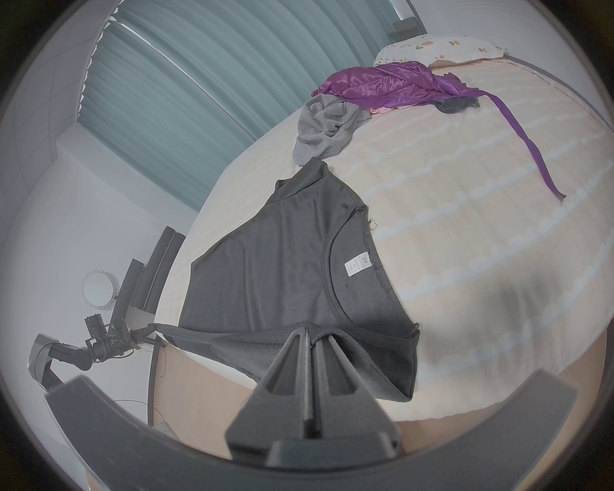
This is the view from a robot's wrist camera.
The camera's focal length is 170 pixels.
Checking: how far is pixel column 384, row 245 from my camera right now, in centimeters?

around 18.5 cm

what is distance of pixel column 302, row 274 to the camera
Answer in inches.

around 9.2 in

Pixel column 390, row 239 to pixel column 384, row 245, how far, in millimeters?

around 11 mm

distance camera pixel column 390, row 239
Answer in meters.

around 0.184 m

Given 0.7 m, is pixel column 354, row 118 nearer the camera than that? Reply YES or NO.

YES

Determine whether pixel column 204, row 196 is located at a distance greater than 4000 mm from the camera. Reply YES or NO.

NO

